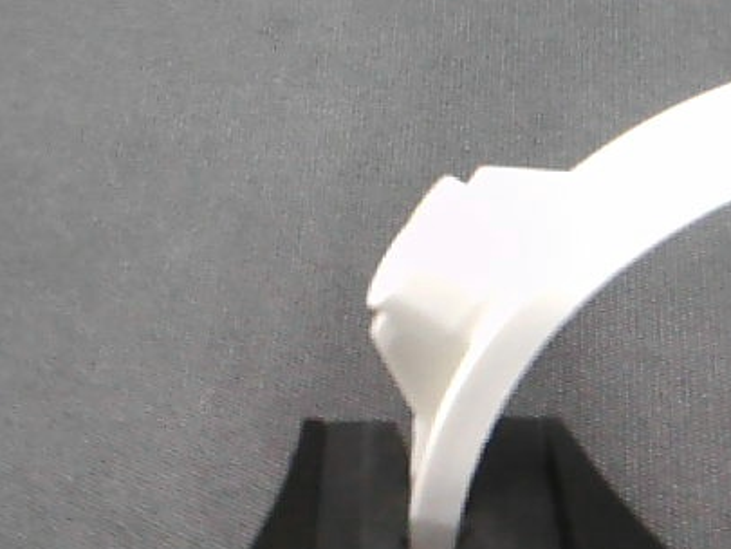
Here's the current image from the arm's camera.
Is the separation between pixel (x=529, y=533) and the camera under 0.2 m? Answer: Yes
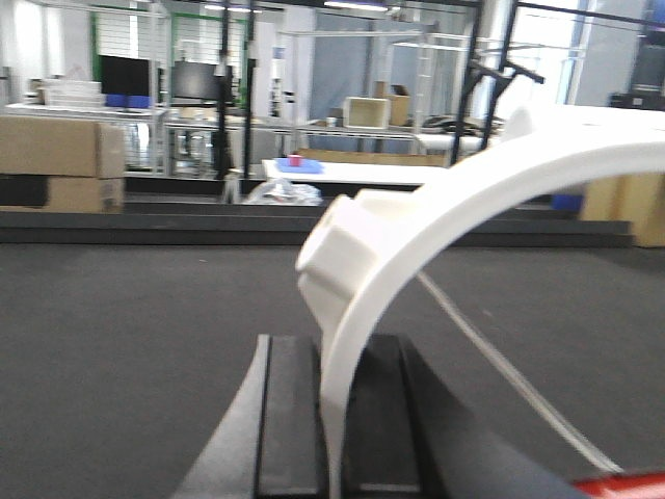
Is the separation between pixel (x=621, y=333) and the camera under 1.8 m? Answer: Yes
